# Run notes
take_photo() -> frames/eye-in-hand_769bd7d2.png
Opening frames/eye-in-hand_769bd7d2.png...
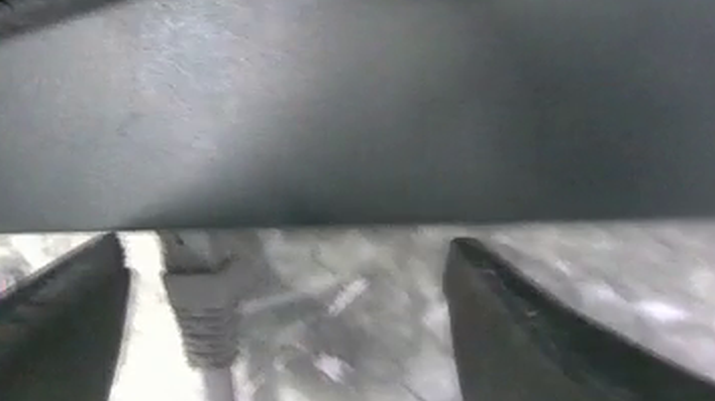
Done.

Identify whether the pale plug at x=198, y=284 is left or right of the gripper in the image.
Left
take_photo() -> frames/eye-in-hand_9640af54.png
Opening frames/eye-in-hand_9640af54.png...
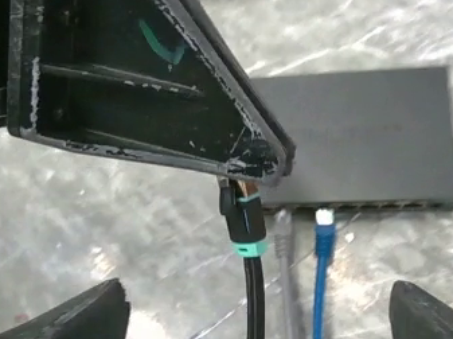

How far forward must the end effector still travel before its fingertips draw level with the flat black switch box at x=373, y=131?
7.9 inches
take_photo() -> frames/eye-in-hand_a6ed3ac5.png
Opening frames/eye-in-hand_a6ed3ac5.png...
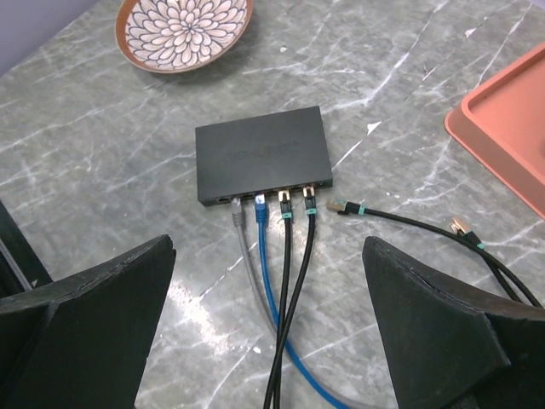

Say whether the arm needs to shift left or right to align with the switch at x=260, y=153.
Left
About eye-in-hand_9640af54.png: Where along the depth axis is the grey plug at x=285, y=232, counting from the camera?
14.2 inches
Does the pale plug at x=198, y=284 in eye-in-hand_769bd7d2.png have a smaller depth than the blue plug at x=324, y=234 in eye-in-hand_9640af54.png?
Yes
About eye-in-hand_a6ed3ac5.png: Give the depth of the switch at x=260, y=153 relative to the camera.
15.8 inches
